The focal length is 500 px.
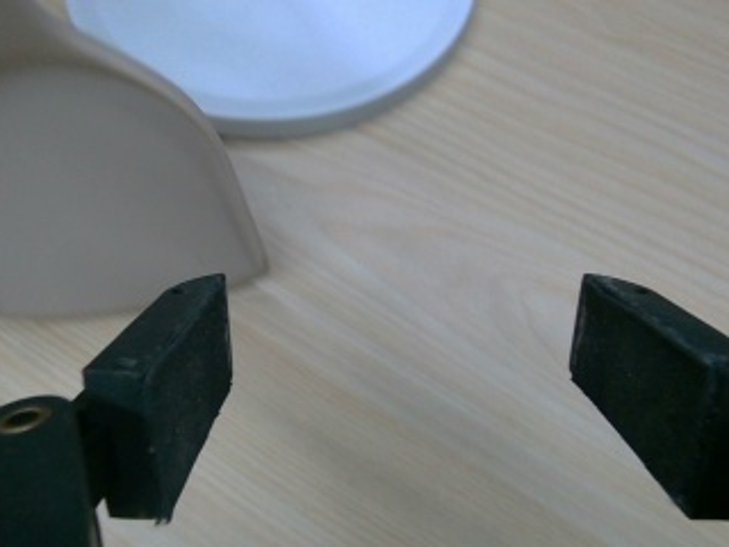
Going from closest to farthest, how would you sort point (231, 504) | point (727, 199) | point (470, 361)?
point (231, 504)
point (470, 361)
point (727, 199)

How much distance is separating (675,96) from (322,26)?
0.176m

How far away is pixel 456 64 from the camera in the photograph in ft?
0.805

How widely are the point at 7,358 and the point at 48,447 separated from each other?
15.9 cm

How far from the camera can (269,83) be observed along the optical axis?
0.221 meters

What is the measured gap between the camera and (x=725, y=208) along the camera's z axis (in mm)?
221

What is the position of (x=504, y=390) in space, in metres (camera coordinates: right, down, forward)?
(0.053, 0.044, 0.187)

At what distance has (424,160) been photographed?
22.4 cm

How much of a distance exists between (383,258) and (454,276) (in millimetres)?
30

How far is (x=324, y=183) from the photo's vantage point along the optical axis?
21.7 centimetres

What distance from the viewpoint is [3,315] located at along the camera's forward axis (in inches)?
7.41

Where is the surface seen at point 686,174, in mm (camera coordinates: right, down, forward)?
(148, -45, 227)

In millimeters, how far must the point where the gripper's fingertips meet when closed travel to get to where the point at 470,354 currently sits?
89

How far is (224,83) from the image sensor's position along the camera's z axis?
22.1 centimetres

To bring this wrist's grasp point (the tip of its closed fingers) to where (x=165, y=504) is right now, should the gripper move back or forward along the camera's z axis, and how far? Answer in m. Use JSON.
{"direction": "back", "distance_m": 0.042}

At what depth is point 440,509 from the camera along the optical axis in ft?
0.560

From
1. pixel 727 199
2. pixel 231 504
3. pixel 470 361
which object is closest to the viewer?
pixel 231 504

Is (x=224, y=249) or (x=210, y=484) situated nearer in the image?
(x=210, y=484)

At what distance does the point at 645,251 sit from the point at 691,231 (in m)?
0.025

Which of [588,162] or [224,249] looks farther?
[588,162]

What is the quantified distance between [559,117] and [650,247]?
2.91 inches

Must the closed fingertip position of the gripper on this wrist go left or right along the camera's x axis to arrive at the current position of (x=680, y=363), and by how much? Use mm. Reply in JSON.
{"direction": "right", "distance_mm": 40}

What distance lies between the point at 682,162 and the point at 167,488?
9.84 inches

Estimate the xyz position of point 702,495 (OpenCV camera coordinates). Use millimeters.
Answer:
(49, 32, 72)

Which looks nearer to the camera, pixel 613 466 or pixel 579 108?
pixel 613 466

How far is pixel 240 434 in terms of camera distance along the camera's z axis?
177mm

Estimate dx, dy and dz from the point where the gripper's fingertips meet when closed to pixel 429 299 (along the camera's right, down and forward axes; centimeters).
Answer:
(1.8, 0.2, 8.7)
